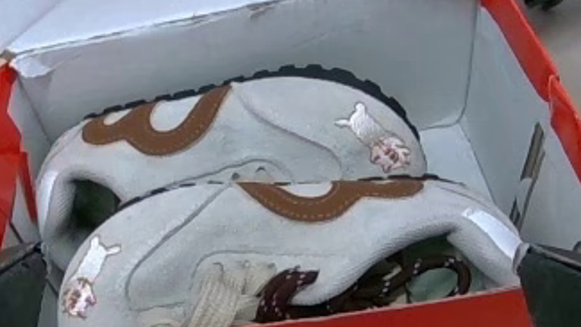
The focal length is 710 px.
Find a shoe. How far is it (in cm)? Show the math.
Position in the image: (193, 259)
Edges: (69, 273), (512, 225)
Apparent span = √((512 − 69)² + (273 − 225)²) = 446 px
Physical span ≈ 14.6 cm
Depth = focal length × physical span / apparent span = 710 × 14.6 / 446 = 23.2 cm
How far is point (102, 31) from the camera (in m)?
0.287
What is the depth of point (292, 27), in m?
0.286
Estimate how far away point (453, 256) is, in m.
0.216
